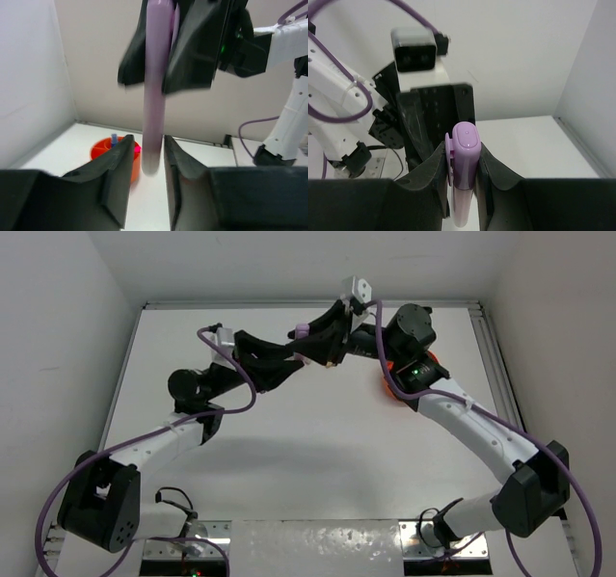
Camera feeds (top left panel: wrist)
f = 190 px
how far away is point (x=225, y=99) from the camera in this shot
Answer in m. 0.770 m.
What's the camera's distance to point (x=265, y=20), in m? 0.617 m.
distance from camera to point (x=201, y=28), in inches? 4.7 in.
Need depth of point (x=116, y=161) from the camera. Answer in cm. 9.1 cm.
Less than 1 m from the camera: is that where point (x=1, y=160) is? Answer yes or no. Yes.
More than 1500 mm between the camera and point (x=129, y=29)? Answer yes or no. No.
